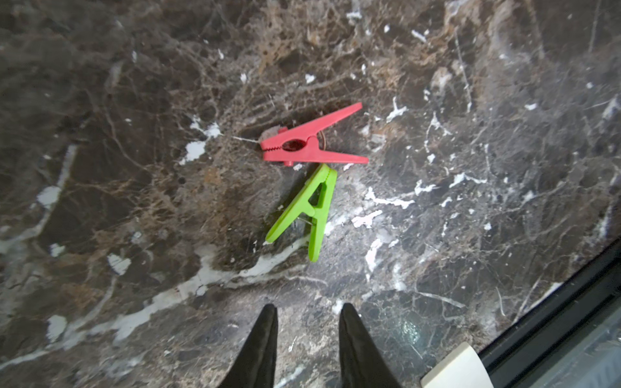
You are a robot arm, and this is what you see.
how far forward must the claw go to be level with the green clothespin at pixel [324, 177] About 4.3 cm.
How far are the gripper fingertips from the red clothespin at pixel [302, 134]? About 7.8 cm.
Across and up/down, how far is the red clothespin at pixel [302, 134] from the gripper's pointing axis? Left by 0.2 cm, up by 6.5 cm.
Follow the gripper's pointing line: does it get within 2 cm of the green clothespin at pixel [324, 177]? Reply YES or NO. NO.
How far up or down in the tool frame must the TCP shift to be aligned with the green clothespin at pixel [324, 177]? Up by 4.4 cm.
